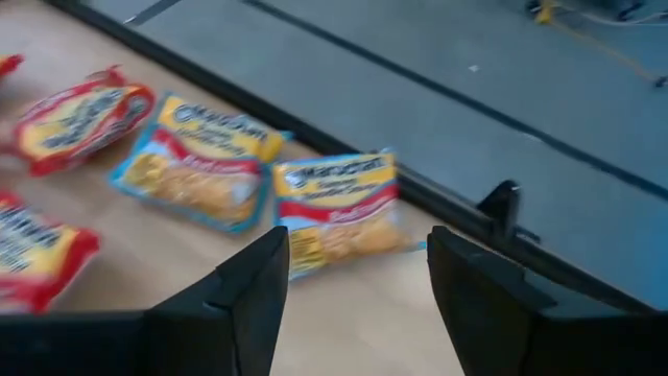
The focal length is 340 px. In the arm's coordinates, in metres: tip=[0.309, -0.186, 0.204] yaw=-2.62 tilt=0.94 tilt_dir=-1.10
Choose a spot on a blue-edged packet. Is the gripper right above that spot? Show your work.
Blue-edged packet: at (336, 204)
Going straight down, the gripper lands at: (328, 344)
Error right in the picture ≈ 0.004 m
Error up in the picture ≈ 0.111 m
Picture right, in the arm's axes = (cos(yaw), sin(yaw)) = (cos(-2.62), sin(-2.62)) = (-0.867, -0.498)
Picture up, in the arm's axes = (-sin(yaw), cos(yaw)) = (0.498, -0.867)
Move = error right * picture right + error up * picture up = 0.004 * (-0.867, -0.498) + 0.111 * (0.498, -0.867) = (0.052, -0.098) m
Target = tip + move = (0.309, -0.186) + (0.052, -0.098) = (0.361, -0.284) m
Length of the move = sqrt(0.052^2 + (-0.098)^2) = 0.111 m
Lined up (within 0.02 m)? 0.111 >= 0.02, so no
